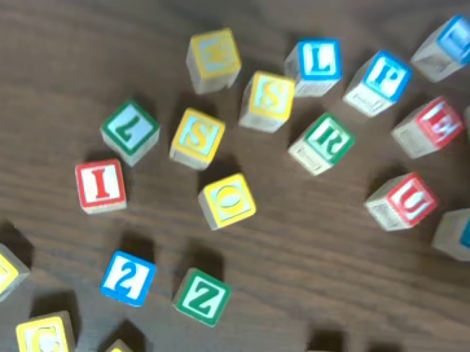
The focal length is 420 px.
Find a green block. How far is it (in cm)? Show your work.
Pixel: (201, 298)
Endpoints: (180, 286), (223, 307)
Apparent span = √((223 - 180)² + (307 - 286)²) = 48 px
Real span ≈ 3.2 cm
Distance from the camera = focal length · real span / apparent span = 420 · 3.2 / 48 = 28.0 cm
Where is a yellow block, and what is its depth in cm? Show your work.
Pixel: (43, 334)
Endpoints: (18, 347), (71, 334)
Apparent span = √((71 - 18)² + (347 - 334)²) = 55 px
Real span ≈ 3.4 cm
Distance from the camera = focal length · real span / apparent span = 420 · 3.4 / 55 = 26.0 cm
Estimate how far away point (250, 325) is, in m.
0.314
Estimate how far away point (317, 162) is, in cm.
30.7
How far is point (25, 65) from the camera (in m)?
0.311
